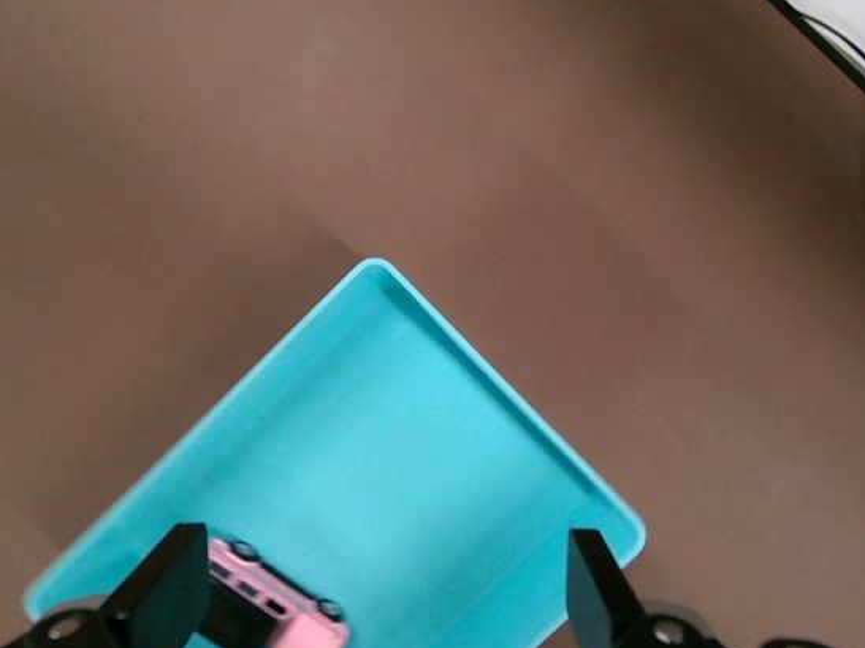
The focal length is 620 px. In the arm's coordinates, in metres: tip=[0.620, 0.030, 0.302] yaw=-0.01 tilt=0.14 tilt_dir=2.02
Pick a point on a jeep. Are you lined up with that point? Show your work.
Jeep: pixel (279, 618)
Going straight down, the gripper lands at: (440, 399)
Error right in the picture ≈ -0.113 m
Error up in the picture ≈ -0.146 m
Picture right, in the arm's axes = (cos(yaw), sin(yaw)) = (cos(-0.01), sin(-0.01)) = (1.000, -0.010)
Picture up, in the arm's axes = (-sin(yaw), cos(yaw)) = (0.010, 1.000)
Move = error right · picture right + error up · picture up = -0.113 · (1.000, -0.010) + (-0.146) · (0.010, 1.000) = (-0.114, -0.145) m
Target = tip + move = (0.620, 0.030) + (-0.114, -0.145) = (0.506, -0.115) m
Distance to move = √((-0.114)² + (-0.145)²) = 0.184 m
Lined up (within 0.02 m)? 0.184 ≥ 0.02, so no
